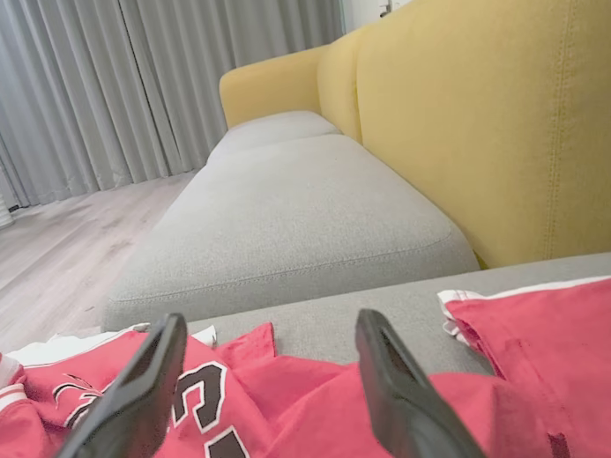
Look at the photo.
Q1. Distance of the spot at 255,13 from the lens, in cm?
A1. About 339.4 centimetres from the camera.

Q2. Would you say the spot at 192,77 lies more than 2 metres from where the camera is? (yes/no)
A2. yes

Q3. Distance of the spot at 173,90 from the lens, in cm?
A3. 350.3 centimetres.

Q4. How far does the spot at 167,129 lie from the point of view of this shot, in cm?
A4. The camera is 359.1 centimetres from the spot at 167,129.

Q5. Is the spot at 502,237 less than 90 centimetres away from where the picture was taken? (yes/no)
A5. yes

